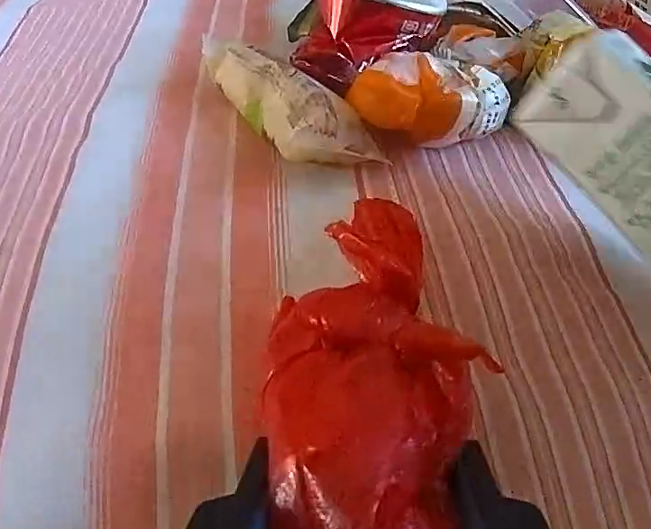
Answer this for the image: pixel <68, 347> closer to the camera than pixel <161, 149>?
Yes.
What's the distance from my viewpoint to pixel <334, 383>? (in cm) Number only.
10.4
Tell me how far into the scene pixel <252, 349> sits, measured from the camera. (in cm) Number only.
15.2
